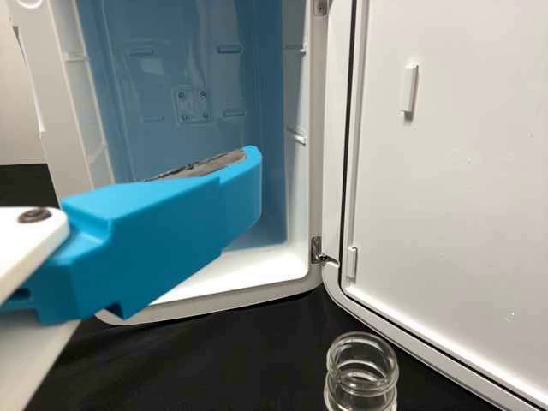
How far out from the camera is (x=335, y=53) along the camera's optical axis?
334 mm

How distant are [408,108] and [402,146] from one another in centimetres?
3.1

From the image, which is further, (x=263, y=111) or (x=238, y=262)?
(x=263, y=111)

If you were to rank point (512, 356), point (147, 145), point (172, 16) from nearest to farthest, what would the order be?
point (512, 356), point (172, 16), point (147, 145)

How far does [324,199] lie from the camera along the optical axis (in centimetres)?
39.4

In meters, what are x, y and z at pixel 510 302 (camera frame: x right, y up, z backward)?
(0.175, -0.070, -0.274)

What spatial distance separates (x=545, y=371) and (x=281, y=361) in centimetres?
20.9

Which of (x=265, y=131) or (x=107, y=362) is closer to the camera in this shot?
(x=107, y=362)

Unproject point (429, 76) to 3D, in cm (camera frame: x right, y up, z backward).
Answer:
(11.7, 9.6, -27.7)

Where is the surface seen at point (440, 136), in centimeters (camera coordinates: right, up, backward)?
(12.8, 5.2, -28.2)

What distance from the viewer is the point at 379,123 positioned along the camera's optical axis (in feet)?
1.05

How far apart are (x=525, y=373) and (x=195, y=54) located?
498 mm

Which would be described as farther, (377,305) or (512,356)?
(377,305)

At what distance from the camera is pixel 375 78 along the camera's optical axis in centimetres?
31.2

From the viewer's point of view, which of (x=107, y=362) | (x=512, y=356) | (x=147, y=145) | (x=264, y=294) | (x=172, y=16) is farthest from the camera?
(x=147, y=145)

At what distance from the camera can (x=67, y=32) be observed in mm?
325

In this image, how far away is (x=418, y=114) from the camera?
0.954 ft

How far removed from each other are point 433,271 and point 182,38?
16.50 inches

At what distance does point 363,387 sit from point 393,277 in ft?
0.57

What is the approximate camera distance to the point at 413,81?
28.8 centimetres

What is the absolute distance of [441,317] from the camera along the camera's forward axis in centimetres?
32.3

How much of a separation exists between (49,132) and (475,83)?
334 mm

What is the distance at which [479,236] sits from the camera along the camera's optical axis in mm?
278
